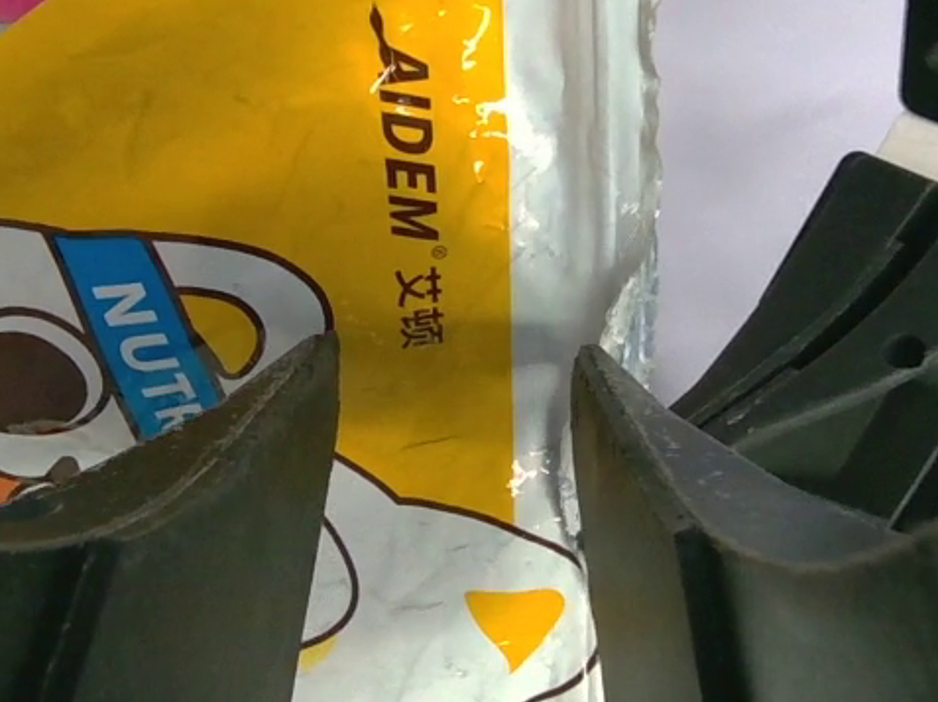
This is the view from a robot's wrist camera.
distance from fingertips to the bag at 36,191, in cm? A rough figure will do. approx. 7 centimetres
